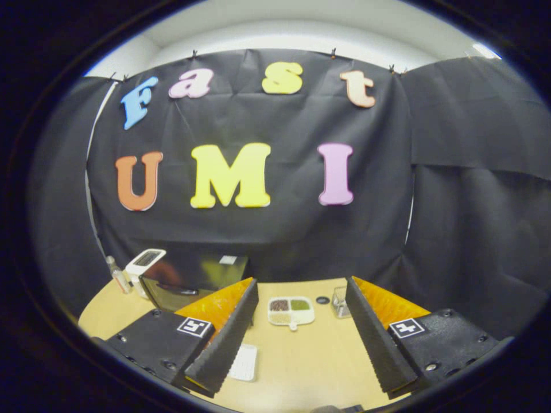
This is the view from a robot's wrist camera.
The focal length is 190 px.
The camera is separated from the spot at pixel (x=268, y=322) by 0.498 metres.
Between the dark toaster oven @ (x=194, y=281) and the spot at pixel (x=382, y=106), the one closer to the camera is the dark toaster oven @ (x=194, y=281).
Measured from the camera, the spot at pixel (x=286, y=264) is 0.816 metres away.
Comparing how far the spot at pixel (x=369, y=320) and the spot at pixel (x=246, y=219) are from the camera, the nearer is the spot at pixel (x=369, y=320).
